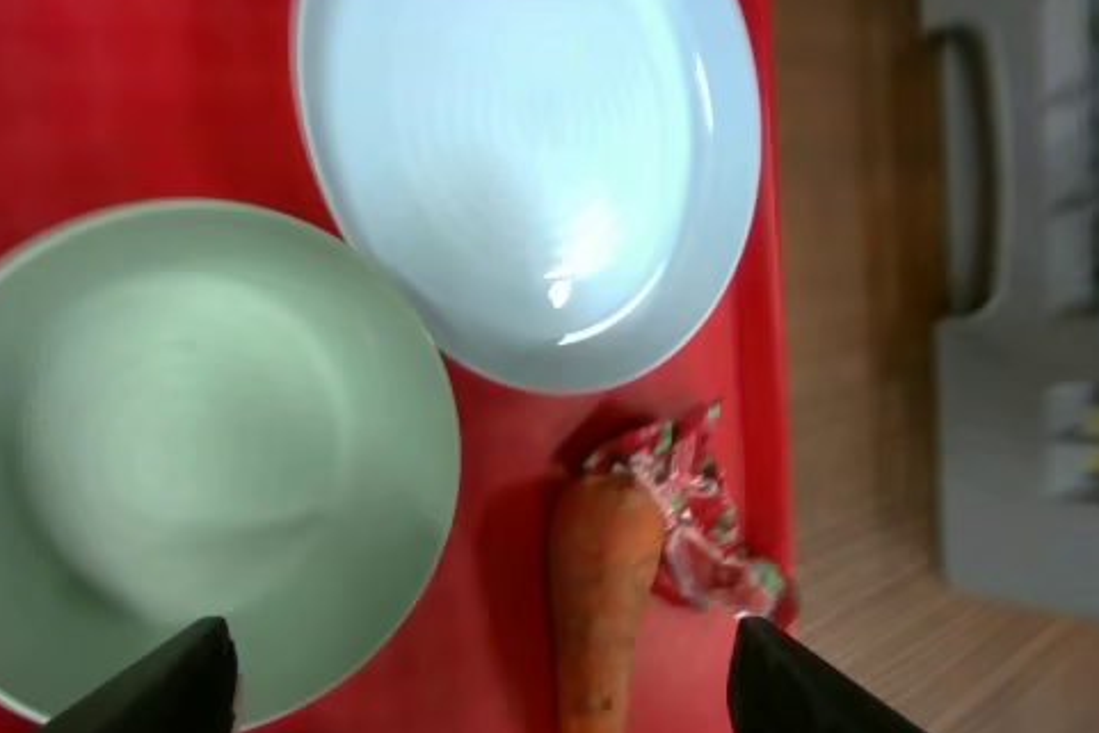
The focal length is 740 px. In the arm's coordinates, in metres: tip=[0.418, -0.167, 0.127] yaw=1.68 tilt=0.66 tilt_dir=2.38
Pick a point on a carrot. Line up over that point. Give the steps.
Carrot: at (597, 622)
Going straight down, the gripper lands at: (244, 491)
Error right in the picture ≈ 0.110 m
Error up in the picture ≈ -0.049 m
Picture right, in the arm's axes = (cos(yaw), sin(yaw)) = (cos(1.68), sin(1.68)) = (-0.109, 0.994)
Picture up, in the arm's axes = (-sin(yaw), cos(yaw)) = (-0.994, -0.109)
Move = error right · picture right + error up · picture up = 0.110 · (-0.109, 0.994) + (-0.049) · (-0.994, -0.109) = (0.037, 0.115) m
Target = tip + move = (0.418, -0.167) + (0.037, 0.115) = (0.455, -0.052) m
Length of the move = √(0.037² + 0.115²) = 0.121 m
Lined up before moving (within 0.02 m)? 0.121 ≥ 0.02, so no
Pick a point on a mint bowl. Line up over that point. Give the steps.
Mint bowl: at (170, 460)
Going straight down, the gripper lands at: (244, 491)
Error right in the picture ≈ -0.020 m
Error up in the picture ≈ 0.010 m
Picture right, in the arm's axes = (cos(yaw), sin(yaw)) = (cos(1.68), sin(1.68)) = (-0.109, 0.994)
Picture up, in the arm's axes = (-sin(yaw), cos(yaw)) = (-0.994, -0.109)
Move = error right · picture right + error up · picture up = -0.020 · (-0.109, 0.994) + 0.010 · (-0.994, -0.109) = (-0.008, -0.021) m
Target = tip + move = (0.418, -0.167) + (-0.008, -0.021) = (0.410, -0.188) m
Length of the move = √((-0.008)² + (-0.021)²) = 0.022 m
Lined up before moving (within 0.02 m)? 0.022 ≥ 0.02, so no
